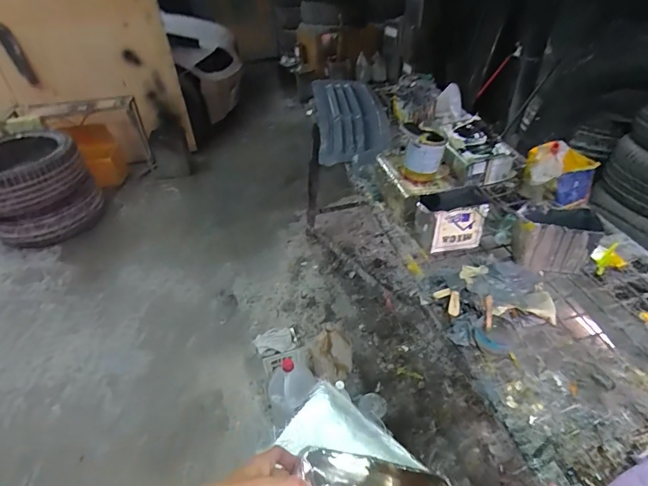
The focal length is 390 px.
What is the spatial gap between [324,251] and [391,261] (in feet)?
1.205

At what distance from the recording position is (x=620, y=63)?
1657mm

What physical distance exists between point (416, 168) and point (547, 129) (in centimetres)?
131.9

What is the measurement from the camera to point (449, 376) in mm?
1564

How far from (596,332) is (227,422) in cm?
126.6

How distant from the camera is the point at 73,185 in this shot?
79.67 inches

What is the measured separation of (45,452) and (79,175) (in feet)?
4.124

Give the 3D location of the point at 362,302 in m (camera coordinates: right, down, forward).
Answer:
(0.183, 0.287, 1.885)

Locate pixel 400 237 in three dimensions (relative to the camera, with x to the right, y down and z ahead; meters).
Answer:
(0.219, -0.016, 1.131)

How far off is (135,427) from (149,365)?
0.245 m

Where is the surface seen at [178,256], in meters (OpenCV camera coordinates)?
(-0.760, 0.067, 2.049)

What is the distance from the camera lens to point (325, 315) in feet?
6.046

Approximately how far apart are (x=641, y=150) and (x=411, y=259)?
4.510 ft

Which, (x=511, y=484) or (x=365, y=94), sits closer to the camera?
(x=511, y=484)

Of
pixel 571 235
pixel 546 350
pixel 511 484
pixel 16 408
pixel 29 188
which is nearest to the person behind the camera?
pixel 546 350

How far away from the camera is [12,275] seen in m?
2.106

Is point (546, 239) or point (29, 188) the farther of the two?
point (29, 188)

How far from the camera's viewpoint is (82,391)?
159.1 centimetres

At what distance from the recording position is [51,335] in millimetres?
1744

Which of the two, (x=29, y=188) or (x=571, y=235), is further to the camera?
(x=29, y=188)

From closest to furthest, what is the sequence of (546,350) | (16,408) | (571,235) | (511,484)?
(546,350) → (571,235) → (511,484) → (16,408)

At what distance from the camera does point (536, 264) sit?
976mm

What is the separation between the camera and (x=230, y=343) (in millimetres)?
1733
